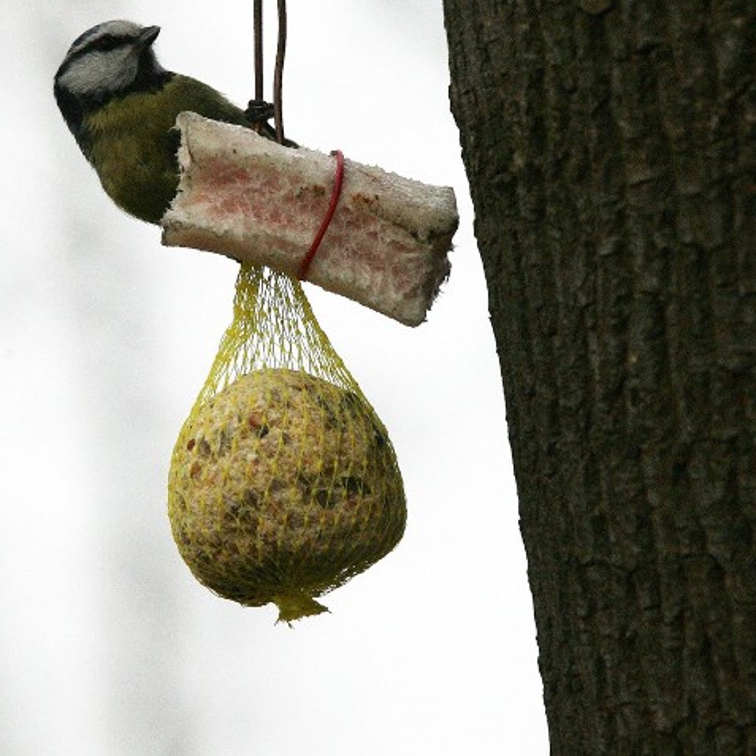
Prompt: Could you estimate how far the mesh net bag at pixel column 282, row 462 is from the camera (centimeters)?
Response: 61.8cm.

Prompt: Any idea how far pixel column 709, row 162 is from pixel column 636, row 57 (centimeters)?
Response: 2.6cm.

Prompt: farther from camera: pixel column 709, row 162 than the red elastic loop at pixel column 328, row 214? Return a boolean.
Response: False

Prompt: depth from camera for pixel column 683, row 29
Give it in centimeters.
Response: 47.7cm.

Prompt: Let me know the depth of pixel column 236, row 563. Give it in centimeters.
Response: 62.4cm.

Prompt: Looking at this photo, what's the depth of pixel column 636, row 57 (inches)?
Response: 19.0in.

